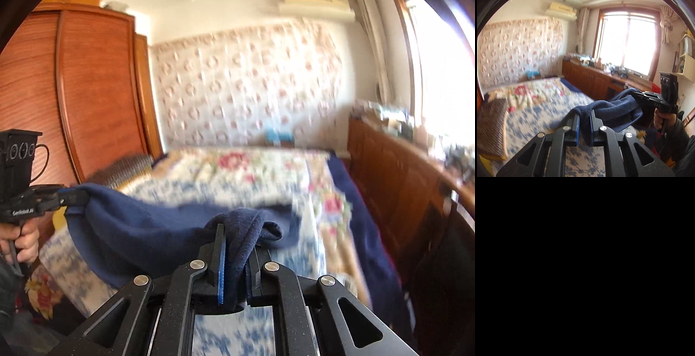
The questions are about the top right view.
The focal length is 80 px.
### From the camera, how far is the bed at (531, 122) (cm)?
Close to 31.5 centimetres.

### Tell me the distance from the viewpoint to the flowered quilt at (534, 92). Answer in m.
It's 0.974 metres away.

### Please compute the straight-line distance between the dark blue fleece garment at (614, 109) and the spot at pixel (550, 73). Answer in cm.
Straight line: 221.9 centimetres.

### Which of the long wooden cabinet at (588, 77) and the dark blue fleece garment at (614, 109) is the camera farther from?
The farther one is the long wooden cabinet.

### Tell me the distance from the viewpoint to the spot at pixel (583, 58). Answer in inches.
Approximately 70.1 inches.

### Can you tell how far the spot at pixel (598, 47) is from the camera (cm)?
About 188.2 centimetres from the camera.

